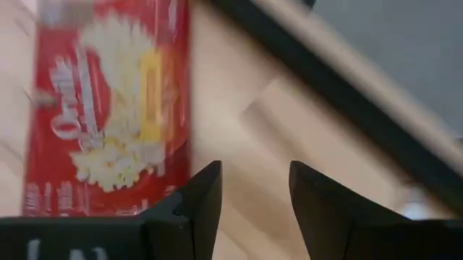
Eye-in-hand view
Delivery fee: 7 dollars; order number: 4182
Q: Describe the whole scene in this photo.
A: A blurry close-up looks down at a light wooden-looking surface with a red package on the left, printed with pale yellow and white shapes and white lettering. Two dark gripper fingers reach in from the bottom edge. A dark bar runs diagonally across the upper right, with a greyish area beyond it.
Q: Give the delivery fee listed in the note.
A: The delivery fee is 7 dollars.
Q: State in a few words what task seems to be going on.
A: Possibly reaching for a packaged item
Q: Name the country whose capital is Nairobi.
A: Nairobi is the capital of Kenya.
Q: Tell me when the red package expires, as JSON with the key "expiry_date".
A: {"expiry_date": "can't tell from the photo"}
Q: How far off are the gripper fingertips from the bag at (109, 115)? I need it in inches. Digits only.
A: 4.2
